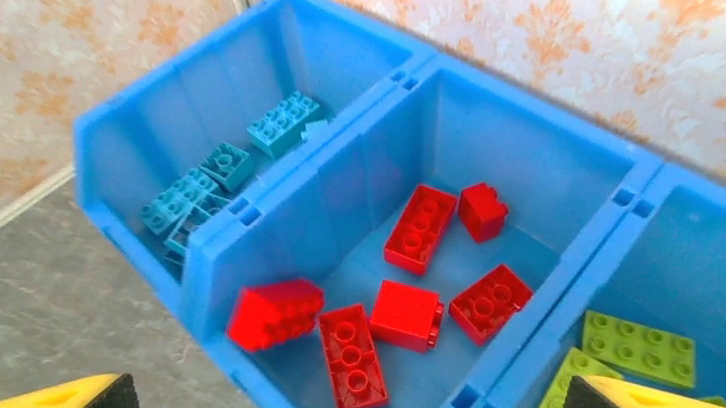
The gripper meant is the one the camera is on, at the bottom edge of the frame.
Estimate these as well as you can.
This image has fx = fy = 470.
How much left-right adjustment before the fingers are lined up with the blue lego at 228,165 (millimeters)?
left: 102 millimeters
Determine the left-right offset of the lime green lego at 658,356 from the fingertips. (in millimeters)
right: 191 millimeters
